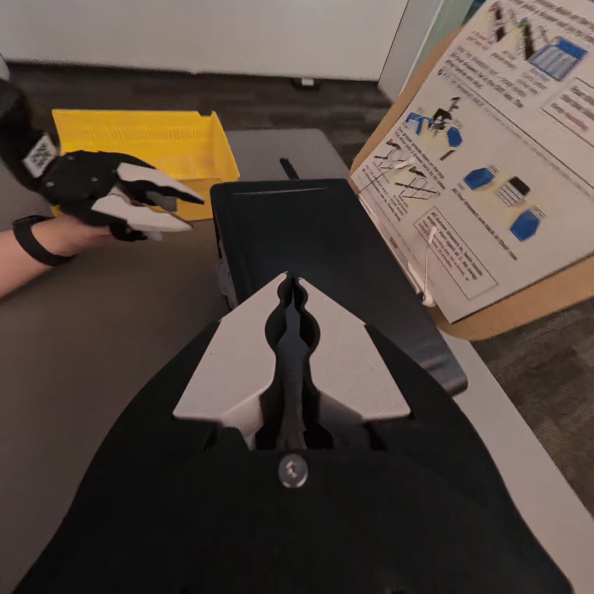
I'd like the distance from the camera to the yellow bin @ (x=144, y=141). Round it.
approx. 51 centimetres
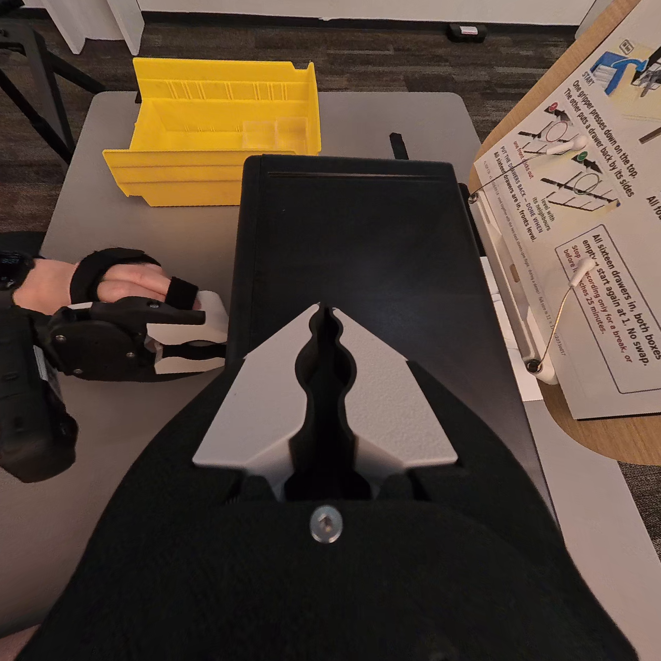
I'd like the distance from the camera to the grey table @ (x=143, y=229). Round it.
approx. 43 centimetres
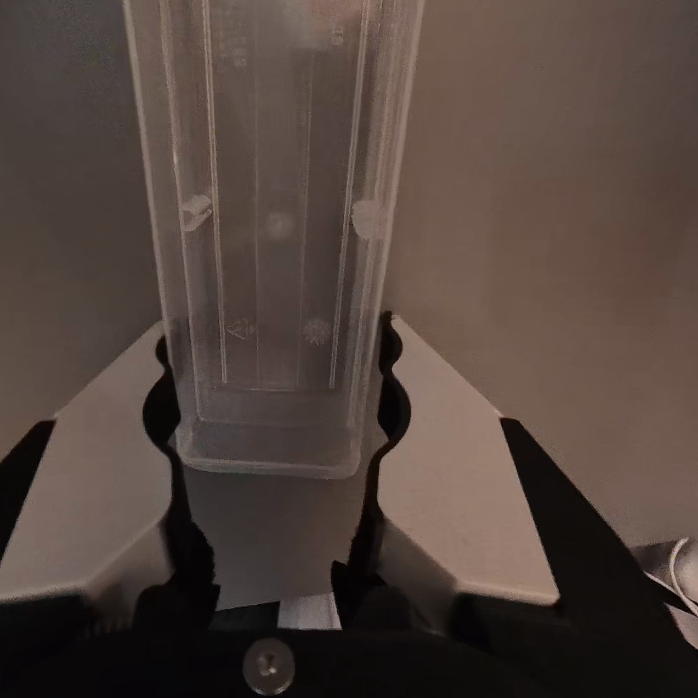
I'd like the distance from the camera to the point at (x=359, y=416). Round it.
approx. 15 centimetres
